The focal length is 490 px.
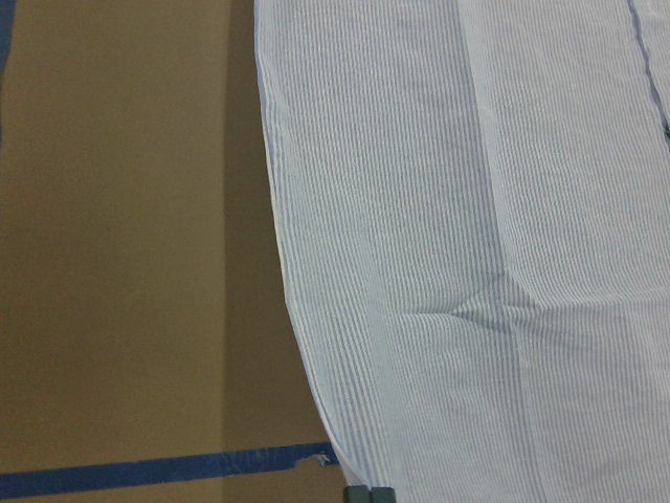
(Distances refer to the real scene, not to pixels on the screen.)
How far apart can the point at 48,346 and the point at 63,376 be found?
1.5 centimetres

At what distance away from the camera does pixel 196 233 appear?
0.237 meters

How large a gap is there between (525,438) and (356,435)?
0.367 feet

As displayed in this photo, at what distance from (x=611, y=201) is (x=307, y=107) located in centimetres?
18.3

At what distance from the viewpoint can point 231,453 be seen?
21.7cm

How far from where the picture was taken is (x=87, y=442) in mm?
207

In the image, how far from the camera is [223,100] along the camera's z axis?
10.08 inches

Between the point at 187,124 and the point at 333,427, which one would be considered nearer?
the point at 333,427

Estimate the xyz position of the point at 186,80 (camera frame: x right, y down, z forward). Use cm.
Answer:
(-7.8, -9.1, 25.5)

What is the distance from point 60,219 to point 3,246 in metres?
0.026

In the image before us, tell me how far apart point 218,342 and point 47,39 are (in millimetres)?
177

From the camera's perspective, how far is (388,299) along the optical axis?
0.800ft

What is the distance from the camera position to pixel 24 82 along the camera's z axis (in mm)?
239

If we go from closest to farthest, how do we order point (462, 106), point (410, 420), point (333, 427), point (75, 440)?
point (333, 427) < point (75, 440) < point (410, 420) < point (462, 106)

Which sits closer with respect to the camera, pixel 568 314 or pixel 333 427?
pixel 333 427

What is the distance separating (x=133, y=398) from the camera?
215mm

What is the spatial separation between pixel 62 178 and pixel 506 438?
249 millimetres

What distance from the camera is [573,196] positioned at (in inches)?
10.94

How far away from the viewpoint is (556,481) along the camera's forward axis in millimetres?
238

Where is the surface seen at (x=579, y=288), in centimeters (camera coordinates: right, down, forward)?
(13.2, 1.9, 26.3)

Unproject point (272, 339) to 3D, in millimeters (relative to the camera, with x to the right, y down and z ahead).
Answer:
(-30, 40, 231)

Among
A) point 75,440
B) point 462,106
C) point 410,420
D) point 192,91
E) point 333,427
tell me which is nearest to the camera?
point 333,427

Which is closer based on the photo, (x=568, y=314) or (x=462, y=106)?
(x=568, y=314)
